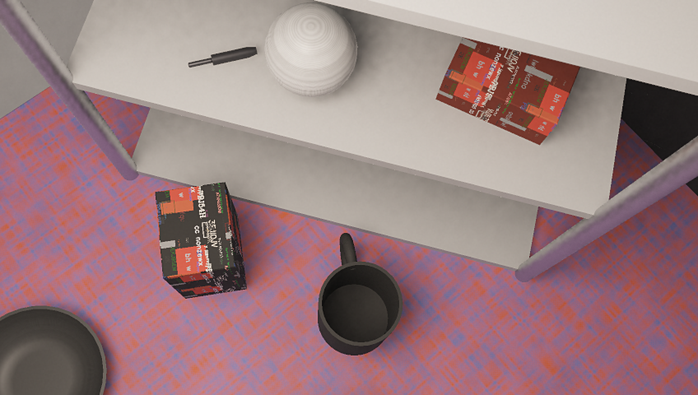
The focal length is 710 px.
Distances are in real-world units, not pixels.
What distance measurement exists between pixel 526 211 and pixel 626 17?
1.345ft

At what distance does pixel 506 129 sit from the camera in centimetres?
53.3

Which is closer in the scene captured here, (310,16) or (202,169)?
(310,16)

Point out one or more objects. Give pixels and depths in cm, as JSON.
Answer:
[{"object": "plug", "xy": [226, 57], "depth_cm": 53.4}, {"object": "mug", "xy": [357, 304], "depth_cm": 70.1}, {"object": "box", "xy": [200, 240], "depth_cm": 60.3}]

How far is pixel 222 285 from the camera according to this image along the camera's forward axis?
2.174 ft

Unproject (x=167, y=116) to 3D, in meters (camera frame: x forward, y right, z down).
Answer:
(0.742, -0.190, -0.085)

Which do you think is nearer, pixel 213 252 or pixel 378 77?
pixel 378 77

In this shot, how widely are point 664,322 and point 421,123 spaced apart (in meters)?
0.37

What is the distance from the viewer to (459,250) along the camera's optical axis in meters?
0.71

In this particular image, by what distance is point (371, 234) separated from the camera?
2.380 feet

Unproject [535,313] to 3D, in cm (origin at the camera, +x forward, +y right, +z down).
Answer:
(71.0, 18.7, 11.7)

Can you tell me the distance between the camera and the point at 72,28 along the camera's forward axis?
1454mm

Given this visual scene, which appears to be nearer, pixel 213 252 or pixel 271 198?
pixel 213 252

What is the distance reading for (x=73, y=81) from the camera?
0.53 meters

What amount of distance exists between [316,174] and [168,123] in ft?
0.54

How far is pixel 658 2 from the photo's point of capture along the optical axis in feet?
1.11

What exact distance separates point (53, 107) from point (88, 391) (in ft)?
0.98

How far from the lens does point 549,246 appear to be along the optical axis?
24.29 inches
